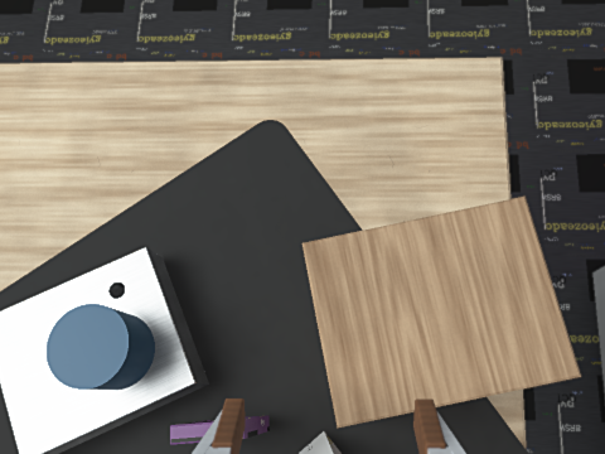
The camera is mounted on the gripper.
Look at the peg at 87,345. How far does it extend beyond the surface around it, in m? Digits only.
0.039

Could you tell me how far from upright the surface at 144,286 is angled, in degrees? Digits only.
90

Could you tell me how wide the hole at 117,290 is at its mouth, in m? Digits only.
0.011

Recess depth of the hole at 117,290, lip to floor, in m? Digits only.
0.014

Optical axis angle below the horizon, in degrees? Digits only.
73

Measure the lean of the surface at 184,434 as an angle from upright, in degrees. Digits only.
90

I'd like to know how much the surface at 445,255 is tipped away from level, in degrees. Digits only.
0

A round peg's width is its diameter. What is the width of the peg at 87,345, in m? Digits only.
0.044

